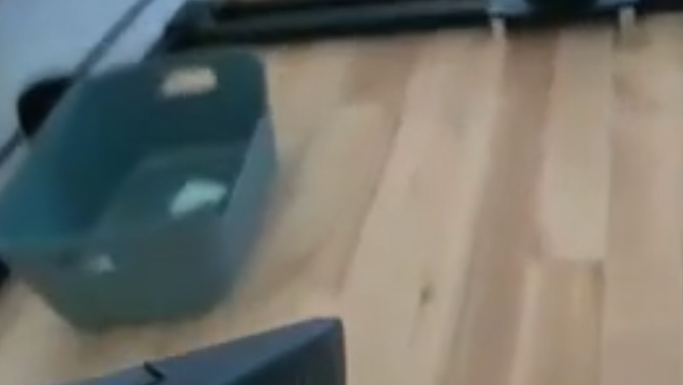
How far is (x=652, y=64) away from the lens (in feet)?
2.051

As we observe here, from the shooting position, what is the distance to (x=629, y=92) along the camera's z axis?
0.601 meters

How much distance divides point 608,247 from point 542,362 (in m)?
0.094

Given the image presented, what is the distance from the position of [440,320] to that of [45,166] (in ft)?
0.949

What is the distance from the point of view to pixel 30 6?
3.623 meters

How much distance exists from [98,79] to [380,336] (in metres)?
0.306

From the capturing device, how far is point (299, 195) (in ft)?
1.983

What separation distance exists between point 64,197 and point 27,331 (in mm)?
93

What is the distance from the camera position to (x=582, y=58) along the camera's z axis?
0.654 metres

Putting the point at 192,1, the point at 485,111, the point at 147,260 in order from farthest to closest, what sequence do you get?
the point at 192,1
the point at 485,111
the point at 147,260

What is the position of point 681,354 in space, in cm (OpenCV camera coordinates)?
(17.2, 8.2, 40.9)

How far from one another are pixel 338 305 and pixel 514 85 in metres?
0.248

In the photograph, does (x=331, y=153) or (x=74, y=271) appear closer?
(x=74, y=271)

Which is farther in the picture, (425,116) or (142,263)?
(425,116)

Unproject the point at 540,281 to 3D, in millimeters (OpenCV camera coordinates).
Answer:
(114, 51, 475)

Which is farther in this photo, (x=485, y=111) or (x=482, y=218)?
(x=485, y=111)

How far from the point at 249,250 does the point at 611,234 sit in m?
0.230

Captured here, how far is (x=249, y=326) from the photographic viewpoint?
511mm

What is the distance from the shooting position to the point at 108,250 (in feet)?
1.592

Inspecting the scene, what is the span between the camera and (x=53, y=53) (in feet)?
10.433

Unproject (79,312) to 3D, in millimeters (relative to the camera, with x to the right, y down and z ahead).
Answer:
(-156, 73, 532)

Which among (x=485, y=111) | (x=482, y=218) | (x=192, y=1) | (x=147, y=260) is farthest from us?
(x=192, y=1)

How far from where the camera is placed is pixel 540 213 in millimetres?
523
